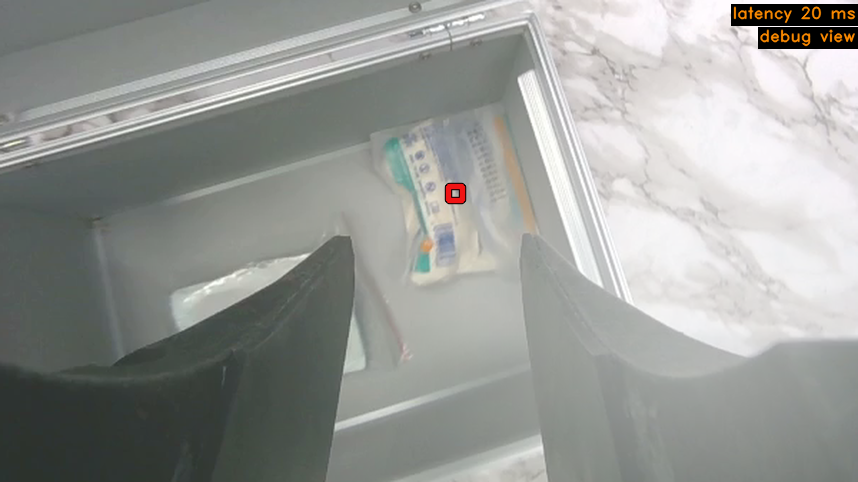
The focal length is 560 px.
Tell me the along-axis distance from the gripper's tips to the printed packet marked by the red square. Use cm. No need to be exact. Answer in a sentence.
The remaining forward travel before the fingers are even with the printed packet marked by the red square is 11 cm.
